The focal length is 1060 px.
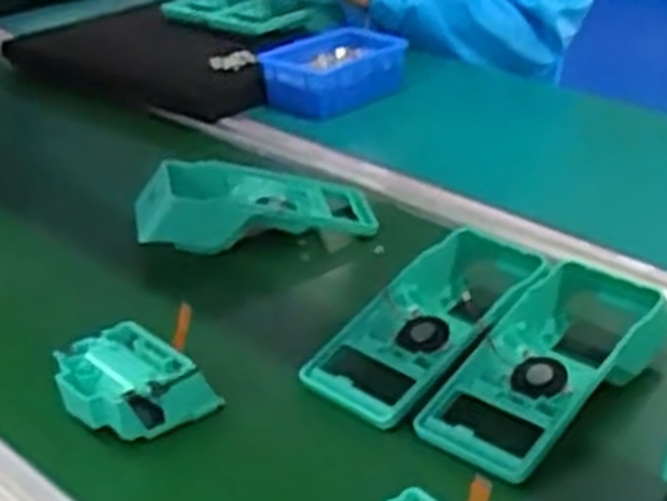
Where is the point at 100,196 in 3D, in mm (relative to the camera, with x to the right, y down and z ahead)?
(-252, -57, 1188)

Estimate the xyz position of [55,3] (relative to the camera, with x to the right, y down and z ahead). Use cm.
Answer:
(-38.9, -34.5, 156.6)

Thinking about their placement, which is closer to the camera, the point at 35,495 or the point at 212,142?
the point at 35,495

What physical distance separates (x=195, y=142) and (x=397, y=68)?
0.247 m

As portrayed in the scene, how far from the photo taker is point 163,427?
2.103ft

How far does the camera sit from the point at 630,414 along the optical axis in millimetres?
640

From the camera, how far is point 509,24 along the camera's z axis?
1.360 meters

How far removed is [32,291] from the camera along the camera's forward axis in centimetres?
86.5

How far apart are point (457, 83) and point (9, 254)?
1.790ft

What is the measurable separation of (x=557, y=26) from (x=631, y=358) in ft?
2.698

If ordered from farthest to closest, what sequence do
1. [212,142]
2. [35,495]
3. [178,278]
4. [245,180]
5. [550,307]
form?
[212,142], [245,180], [178,278], [550,307], [35,495]

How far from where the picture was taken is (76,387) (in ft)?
2.101

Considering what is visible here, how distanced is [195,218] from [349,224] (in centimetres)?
12.2

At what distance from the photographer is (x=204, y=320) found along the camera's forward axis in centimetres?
74.9

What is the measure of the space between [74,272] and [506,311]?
1.187ft

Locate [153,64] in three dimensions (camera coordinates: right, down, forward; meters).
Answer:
(-0.197, -0.204, 1.210)

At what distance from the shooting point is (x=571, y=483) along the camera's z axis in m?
0.583

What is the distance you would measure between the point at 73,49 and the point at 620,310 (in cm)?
79.5

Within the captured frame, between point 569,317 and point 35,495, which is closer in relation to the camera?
point 35,495

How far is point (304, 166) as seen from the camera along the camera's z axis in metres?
1.015

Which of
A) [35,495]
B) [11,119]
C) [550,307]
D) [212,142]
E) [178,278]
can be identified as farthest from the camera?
[11,119]

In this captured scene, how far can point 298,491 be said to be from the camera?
0.629 meters

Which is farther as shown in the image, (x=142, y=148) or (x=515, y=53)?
(x=515, y=53)
